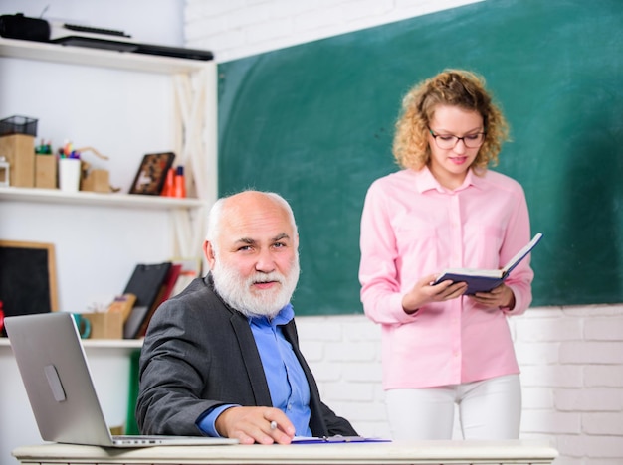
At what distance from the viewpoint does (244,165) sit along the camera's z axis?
15.6 ft

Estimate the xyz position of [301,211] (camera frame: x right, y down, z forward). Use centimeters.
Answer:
(-5, -10, 450)

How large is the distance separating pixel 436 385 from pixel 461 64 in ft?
5.02

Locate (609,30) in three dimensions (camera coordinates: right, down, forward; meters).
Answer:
(1.04, -0.71, 3.51)

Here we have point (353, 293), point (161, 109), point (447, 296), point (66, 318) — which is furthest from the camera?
point (161, 109)

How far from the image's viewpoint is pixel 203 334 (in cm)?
204

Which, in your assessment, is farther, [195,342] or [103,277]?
[103,277]

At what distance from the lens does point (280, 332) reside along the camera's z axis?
2379mm

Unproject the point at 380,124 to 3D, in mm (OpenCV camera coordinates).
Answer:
(292, -455, 4238)

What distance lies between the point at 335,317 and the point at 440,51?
3.95 ft

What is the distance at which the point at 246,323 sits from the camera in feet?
7.11

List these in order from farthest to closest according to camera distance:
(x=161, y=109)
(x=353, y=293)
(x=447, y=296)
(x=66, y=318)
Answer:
(x=161, y=109), (x=353, y=293), (x=447, y=296), (x=66, y=318)

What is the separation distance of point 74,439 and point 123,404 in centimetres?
315

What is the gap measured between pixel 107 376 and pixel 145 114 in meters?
1.30

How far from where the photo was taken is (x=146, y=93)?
500 centimetres

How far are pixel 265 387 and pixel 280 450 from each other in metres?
0.58

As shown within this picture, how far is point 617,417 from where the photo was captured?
134 inches

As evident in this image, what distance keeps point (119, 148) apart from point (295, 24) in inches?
41.6

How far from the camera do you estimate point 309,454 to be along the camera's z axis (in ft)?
4.82

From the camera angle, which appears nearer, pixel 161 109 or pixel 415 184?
pixel 415 184

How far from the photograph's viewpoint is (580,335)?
139 inches

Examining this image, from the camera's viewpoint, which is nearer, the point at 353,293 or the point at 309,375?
the point at 309,375

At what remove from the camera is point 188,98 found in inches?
197
